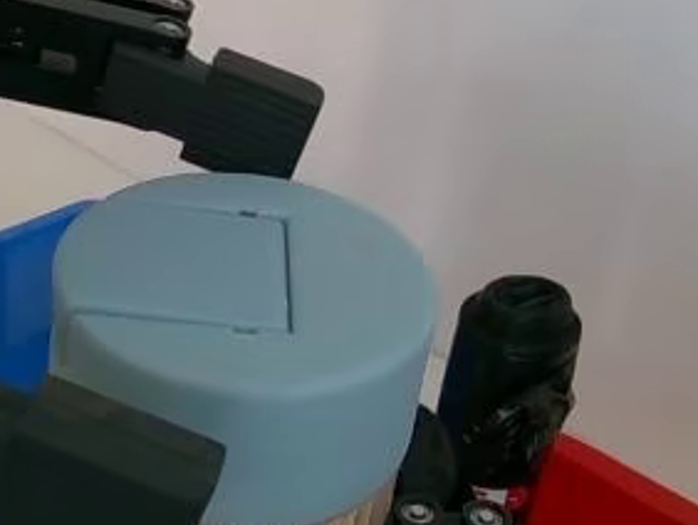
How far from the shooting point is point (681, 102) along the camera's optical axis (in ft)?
1.46

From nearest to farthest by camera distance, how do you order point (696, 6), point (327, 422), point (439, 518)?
point (327, 422) → point (439, 518) → point (696, 6)

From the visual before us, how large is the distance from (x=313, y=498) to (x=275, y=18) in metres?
0.48

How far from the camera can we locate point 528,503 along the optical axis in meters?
0.36

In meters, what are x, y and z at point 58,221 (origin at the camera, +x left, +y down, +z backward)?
(0.150, -0.020, -0.491)

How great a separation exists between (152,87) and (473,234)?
0.39m

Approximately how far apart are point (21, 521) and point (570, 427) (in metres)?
0.48

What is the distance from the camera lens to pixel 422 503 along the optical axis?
0.491ft

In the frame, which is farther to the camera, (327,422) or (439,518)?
(439,518)

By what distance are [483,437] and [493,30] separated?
0.23m

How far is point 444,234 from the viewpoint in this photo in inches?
21.46

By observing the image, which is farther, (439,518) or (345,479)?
(439,518)

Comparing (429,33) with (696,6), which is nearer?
(696,6)

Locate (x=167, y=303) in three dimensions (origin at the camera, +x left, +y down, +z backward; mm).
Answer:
(21, 5, -111)

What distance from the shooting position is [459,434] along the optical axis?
13.69 inches

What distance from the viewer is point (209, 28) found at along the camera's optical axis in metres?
0.60

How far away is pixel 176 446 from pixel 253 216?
4.7cm

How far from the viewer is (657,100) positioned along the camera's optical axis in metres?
0.45

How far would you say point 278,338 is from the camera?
0.11 m

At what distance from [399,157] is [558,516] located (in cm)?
20.6

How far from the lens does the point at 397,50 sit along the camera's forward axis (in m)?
0.52

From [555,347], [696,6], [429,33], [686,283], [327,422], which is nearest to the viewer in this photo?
[327,422]

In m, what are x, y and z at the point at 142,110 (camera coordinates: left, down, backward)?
(0.034, -0.025, -0.157)
